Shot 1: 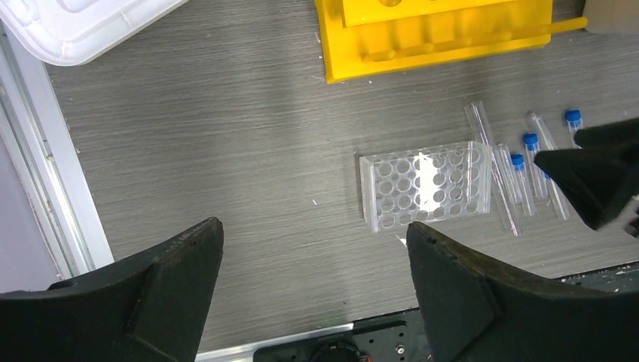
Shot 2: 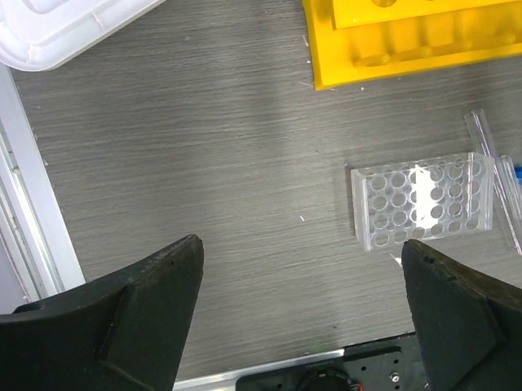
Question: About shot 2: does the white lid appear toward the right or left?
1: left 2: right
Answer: 1

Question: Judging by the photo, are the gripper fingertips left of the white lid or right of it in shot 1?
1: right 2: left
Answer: 1

